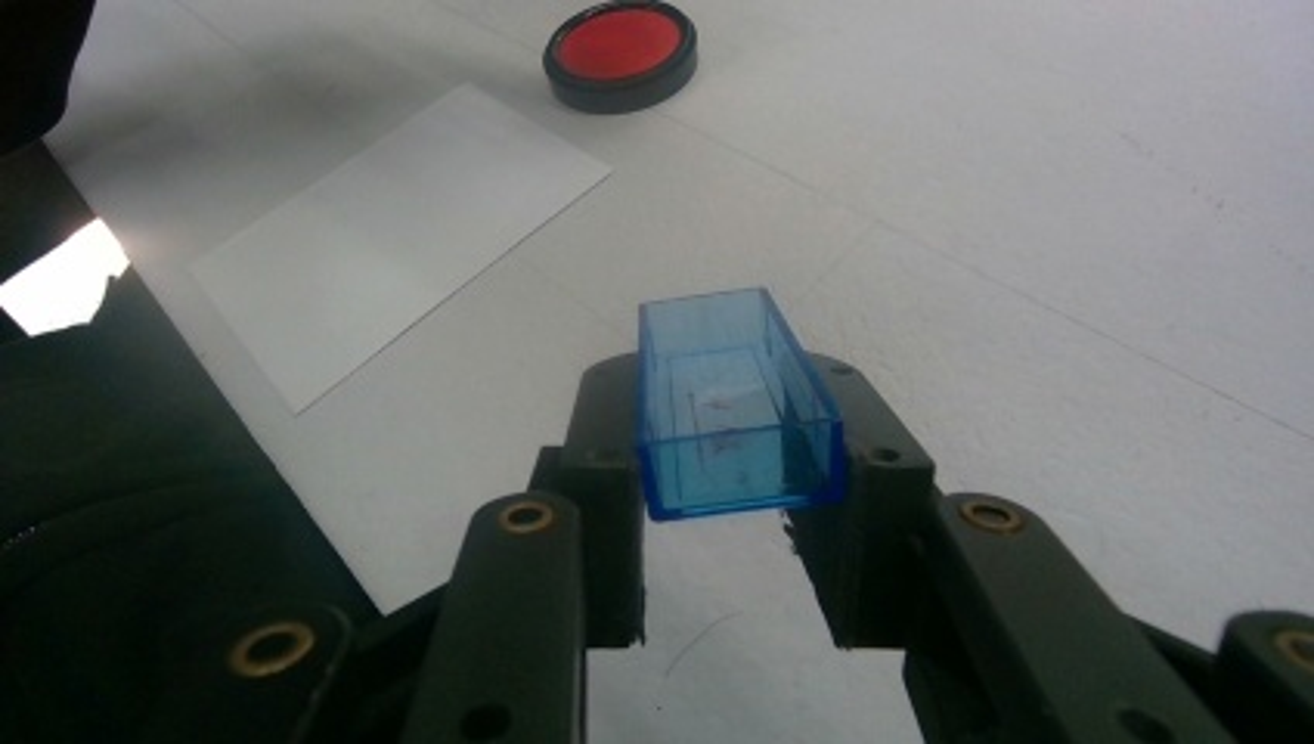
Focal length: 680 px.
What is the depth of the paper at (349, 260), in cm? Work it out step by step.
True size ≈ 14.6 cm
Edge pixels: (242, 342), (532, 124)
Apparent size = √((532 − 242)² + (342 − 124)²) = 363 px
Depth = focal length × true size ÷ apparent size = 680 × 14.6 ÷ 363 = 27.3 cm
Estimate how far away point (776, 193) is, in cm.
24.9
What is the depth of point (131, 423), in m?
0.23
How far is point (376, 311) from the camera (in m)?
0.25
